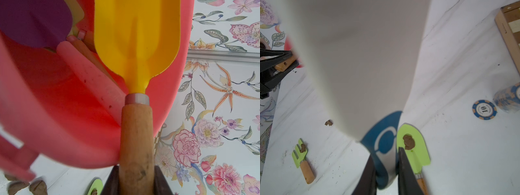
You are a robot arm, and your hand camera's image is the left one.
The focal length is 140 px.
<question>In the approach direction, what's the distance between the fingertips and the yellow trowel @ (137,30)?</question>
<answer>5 centimeters</answer>
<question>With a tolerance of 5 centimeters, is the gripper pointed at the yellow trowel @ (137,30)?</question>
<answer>Nope</answer>
